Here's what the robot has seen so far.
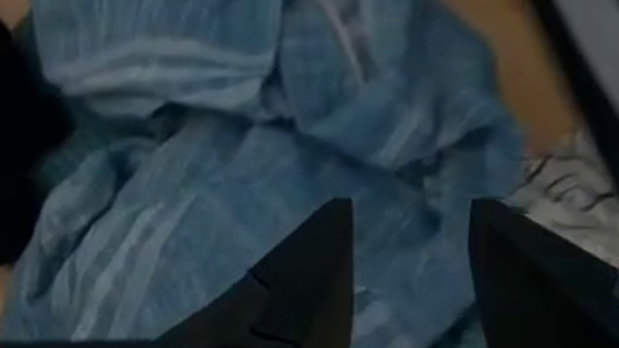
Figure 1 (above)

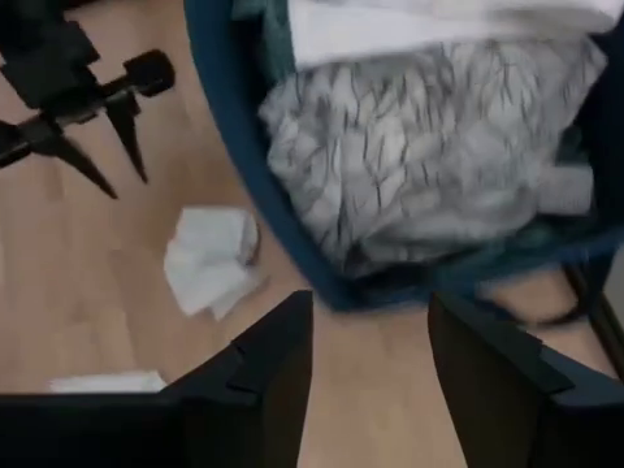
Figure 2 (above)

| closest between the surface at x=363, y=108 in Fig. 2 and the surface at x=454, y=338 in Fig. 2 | the surface at x=454, y=338 in Fig. 2 |
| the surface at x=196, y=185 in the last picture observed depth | 0.512 meters |
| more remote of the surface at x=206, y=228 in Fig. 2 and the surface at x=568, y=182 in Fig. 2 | the surface at x=206, y=228 in Fig. 2 |
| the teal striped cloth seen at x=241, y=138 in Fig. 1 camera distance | 0.261 meters |
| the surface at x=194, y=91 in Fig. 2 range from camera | 0.550 meters |
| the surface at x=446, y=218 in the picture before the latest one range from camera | 0.249 meters |
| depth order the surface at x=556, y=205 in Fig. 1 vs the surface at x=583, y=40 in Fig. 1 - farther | the surface at x=556, y=205 in Fig. 1 |
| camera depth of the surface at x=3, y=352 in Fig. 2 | 0.478 meters |
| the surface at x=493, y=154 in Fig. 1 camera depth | 0.260 meters |
